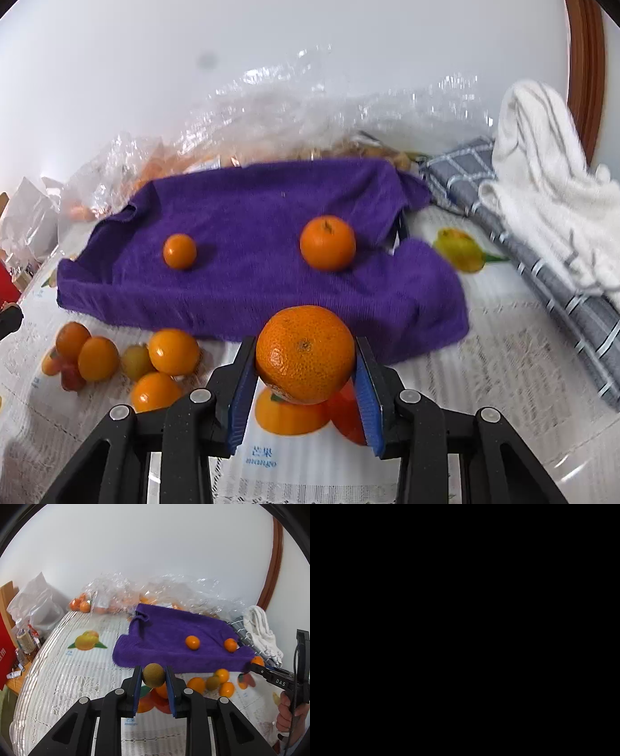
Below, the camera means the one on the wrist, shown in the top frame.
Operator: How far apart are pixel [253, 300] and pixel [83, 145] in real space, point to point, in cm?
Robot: 58.8 centimetres
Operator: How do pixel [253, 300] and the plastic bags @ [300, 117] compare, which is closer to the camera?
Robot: Pixel [253, 300]
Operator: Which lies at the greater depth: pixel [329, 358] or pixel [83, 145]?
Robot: Pixel [83, 145]
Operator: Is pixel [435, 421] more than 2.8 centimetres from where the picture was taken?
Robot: Yes
